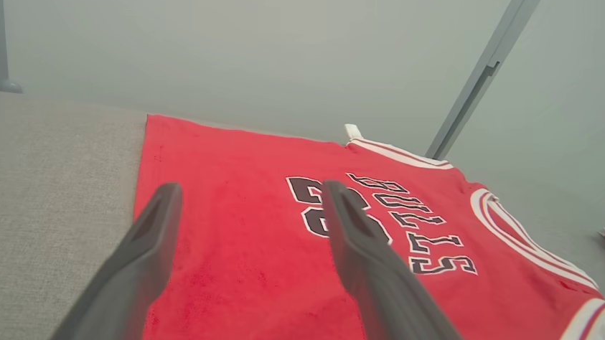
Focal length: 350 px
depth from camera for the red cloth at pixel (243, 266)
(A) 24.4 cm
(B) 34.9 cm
(A) 24.4 cm
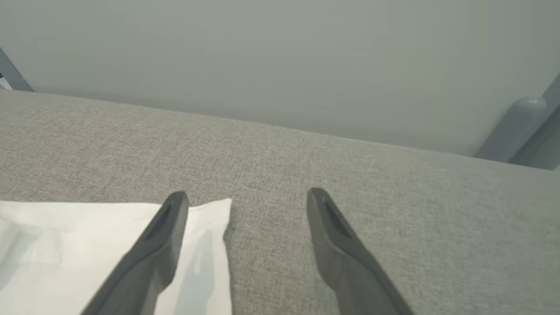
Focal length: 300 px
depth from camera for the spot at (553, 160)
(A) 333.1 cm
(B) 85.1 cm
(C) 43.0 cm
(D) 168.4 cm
(C) 43.0 cm
